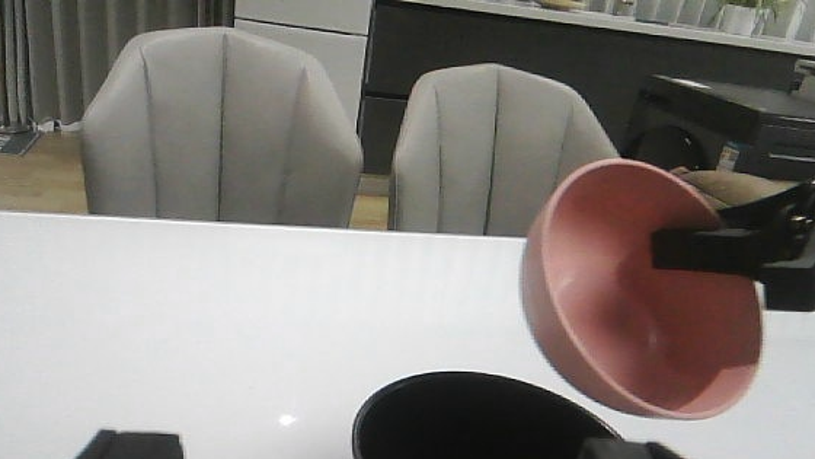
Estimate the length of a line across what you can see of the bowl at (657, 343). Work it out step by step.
Physical size ≈ 13.2 cm
Opposite edges: (572, 176), (701, 417)
Size in the image = √((701 - 572)² + (417 - 176)²) = 273 px
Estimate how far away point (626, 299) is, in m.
0.403
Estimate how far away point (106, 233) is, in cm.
82.6
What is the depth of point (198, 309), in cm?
69.6
